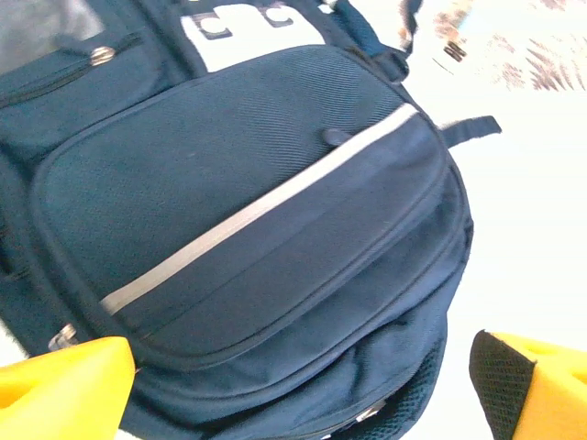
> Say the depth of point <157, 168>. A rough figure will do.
About 21 cm
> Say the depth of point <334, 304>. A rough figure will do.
About 20 cm
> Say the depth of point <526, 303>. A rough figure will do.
About 33 cm
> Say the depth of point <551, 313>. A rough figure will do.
About 33 cm
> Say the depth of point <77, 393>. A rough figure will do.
About 7 cm
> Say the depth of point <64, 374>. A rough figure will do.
About 7 cm
